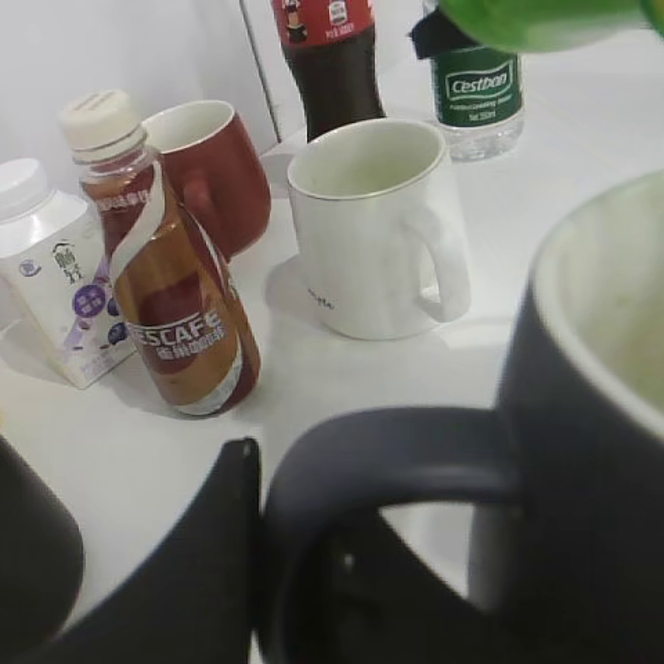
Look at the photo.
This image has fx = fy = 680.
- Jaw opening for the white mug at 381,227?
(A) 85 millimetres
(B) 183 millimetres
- A
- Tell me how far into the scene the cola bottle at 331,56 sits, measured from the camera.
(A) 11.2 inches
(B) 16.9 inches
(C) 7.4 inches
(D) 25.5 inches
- B
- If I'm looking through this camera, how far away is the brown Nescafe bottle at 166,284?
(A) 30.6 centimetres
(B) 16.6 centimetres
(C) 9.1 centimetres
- A
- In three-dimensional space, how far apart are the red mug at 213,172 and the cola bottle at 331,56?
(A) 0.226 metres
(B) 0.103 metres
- B
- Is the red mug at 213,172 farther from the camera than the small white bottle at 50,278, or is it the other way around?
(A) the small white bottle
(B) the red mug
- B
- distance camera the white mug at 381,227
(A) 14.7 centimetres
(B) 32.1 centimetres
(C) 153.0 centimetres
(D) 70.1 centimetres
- B
